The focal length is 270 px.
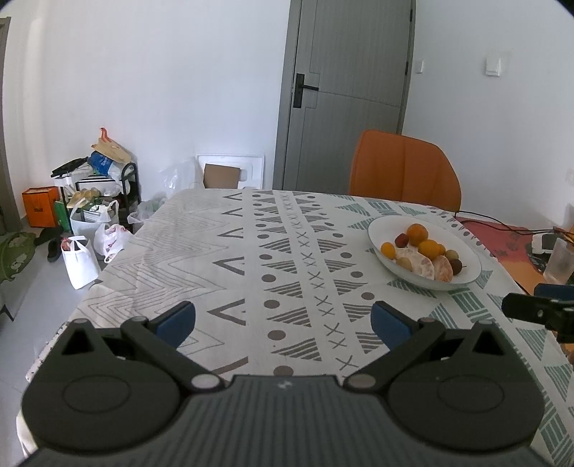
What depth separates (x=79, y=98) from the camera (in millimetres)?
1353

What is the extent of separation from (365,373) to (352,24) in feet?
6.52

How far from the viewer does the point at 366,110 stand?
1.63 metres

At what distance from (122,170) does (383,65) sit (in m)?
1.92

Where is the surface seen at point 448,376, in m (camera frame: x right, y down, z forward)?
(0.043, 0.036, 0.054)

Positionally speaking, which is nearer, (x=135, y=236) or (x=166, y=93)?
(x=135, y=236)

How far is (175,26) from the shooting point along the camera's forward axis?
123.7 centimetres

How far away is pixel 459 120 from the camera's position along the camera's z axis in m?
1.09

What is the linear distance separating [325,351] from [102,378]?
0.23 m

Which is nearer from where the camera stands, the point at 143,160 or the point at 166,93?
the point at 166,93

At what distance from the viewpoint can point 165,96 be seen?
1.49 meters

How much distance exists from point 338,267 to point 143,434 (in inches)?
14.34

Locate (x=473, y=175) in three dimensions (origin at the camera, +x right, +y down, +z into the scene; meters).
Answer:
(0.924, -0.319, 1.043)

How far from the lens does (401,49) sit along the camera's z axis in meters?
1.40

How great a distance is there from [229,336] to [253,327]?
2.9cm

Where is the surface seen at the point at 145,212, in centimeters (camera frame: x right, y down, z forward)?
(-91.3, -18.3, 157.1)

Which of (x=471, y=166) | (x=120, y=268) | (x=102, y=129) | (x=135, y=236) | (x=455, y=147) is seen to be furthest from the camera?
(x=102, y=129)

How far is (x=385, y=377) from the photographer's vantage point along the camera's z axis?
2.37 inches

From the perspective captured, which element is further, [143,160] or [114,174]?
[143,160]

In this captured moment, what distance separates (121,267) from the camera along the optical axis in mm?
326

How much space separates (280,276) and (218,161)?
155.5 cm

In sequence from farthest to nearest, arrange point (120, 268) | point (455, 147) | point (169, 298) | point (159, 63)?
point (159, 63), point (455, 147), point (120, 268), point (169, 298)

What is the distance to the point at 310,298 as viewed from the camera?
0.32 meters
